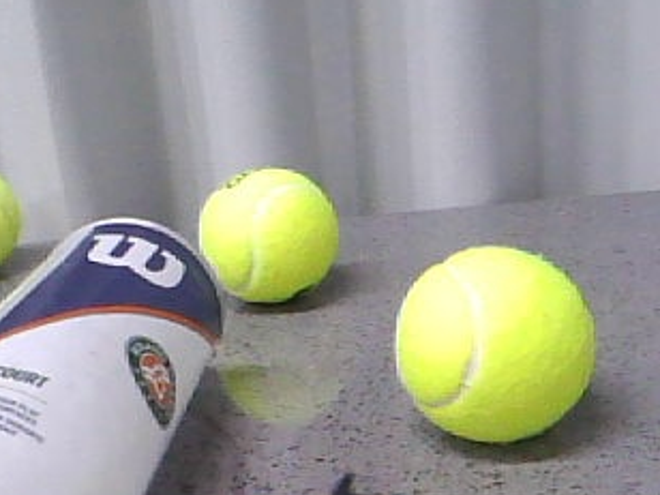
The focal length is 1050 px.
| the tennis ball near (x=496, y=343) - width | 6.5 cm. |
